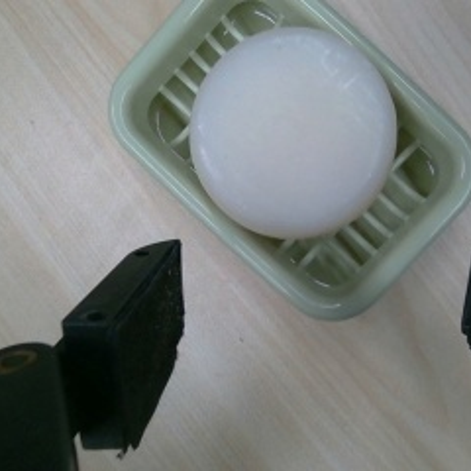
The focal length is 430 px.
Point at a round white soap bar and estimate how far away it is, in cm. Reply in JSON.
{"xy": [293, 126], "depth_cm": 12.7}
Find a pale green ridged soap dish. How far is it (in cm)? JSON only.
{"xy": [436, 193], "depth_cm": 15.1}
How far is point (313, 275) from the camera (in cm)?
16.3
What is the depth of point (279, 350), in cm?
18.5
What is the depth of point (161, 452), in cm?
19.0
